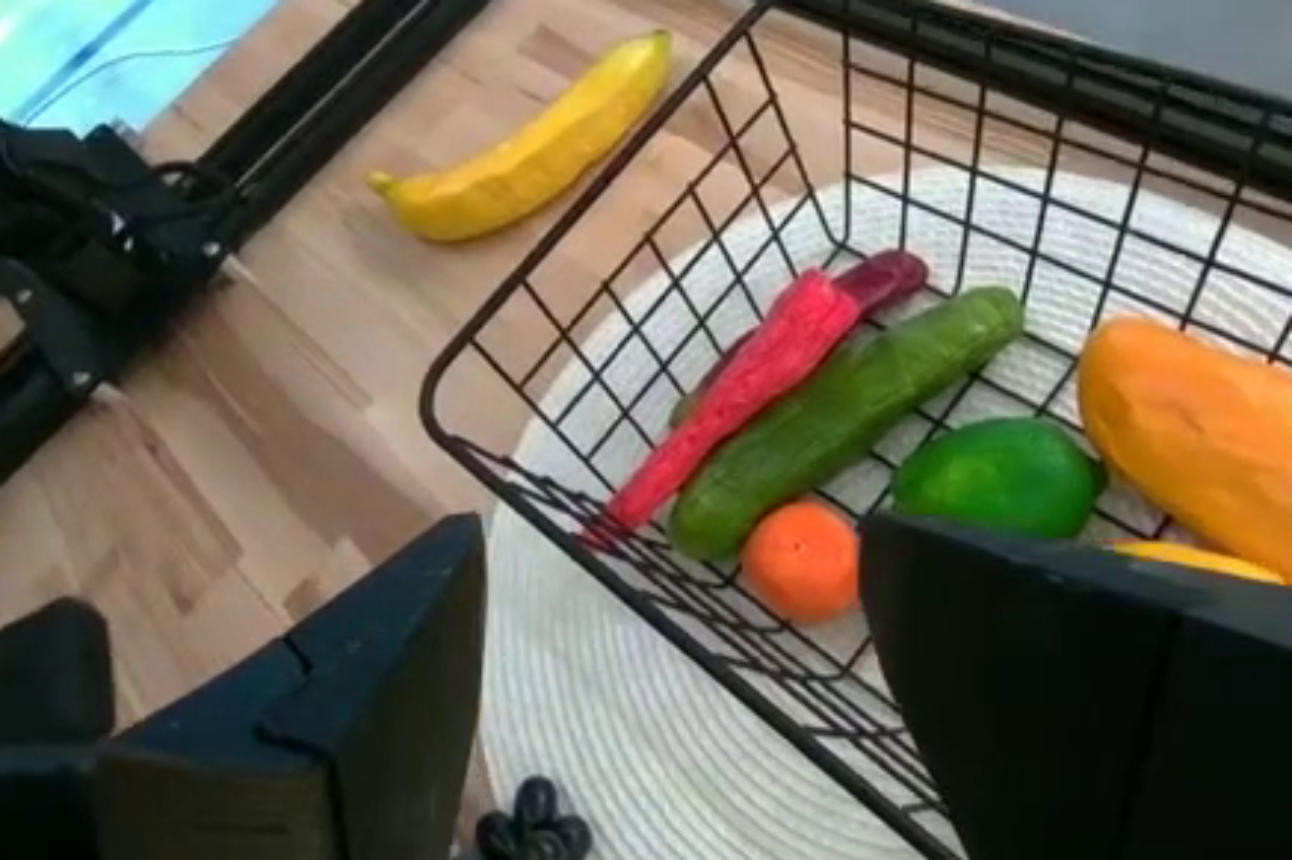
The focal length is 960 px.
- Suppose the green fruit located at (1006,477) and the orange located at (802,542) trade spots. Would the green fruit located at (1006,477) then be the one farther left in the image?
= yes
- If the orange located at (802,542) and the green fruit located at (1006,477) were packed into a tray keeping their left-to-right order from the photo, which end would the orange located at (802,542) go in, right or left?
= left
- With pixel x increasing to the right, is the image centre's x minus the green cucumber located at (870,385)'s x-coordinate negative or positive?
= negative
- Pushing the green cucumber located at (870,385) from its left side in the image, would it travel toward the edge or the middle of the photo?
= the edge
